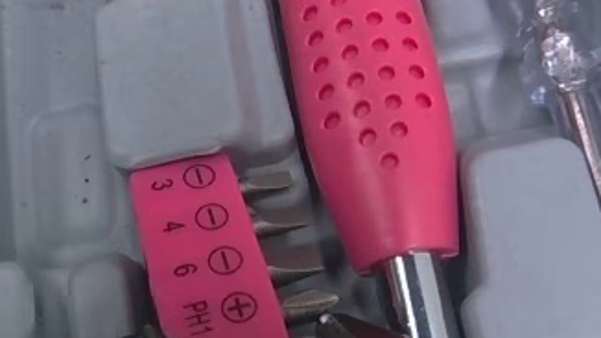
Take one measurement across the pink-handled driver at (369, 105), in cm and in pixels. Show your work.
Physical size ≈ 2.1 cm
Edges: (301, 119), (442, 92)
Size in pixels = √((442 − 301)² + (119 − 92)²) = 144 px
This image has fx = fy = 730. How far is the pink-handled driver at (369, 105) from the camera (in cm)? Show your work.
Depth = focal length × physical size / size in pixels = 730 × 2.1 / 144 = 10.6 cm
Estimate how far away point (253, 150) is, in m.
0.111
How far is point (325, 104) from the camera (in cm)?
10.7
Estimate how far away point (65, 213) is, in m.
0.124
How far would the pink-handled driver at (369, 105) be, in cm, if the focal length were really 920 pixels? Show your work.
Depth = focal length × physical size / size in pixels = 920 × 2.1 / 144 = 13.4 cm
